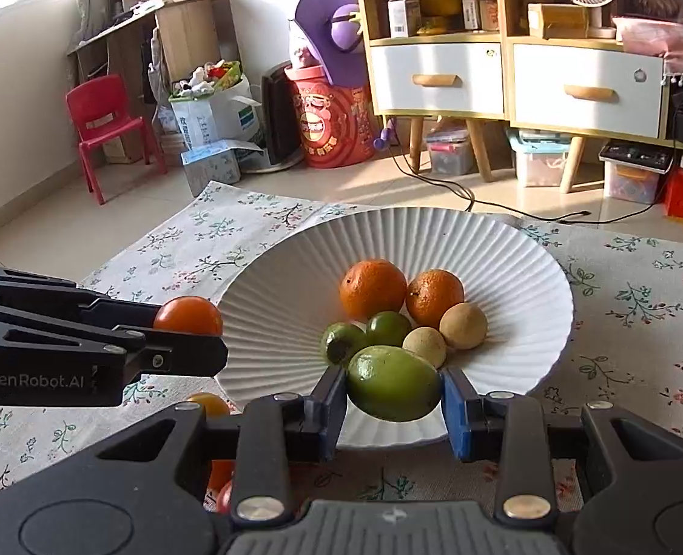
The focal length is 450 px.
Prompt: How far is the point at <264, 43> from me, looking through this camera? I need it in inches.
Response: 63.4 in, roughly.

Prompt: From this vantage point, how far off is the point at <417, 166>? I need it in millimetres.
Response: It's 1291 mm away.

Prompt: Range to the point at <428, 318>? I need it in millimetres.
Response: It's about 258 mm away.

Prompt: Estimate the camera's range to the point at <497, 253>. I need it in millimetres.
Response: 286 mm, roughly.

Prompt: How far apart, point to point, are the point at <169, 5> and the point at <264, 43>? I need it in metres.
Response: approx 0.426 m

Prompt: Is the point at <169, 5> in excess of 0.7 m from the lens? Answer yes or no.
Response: Yes

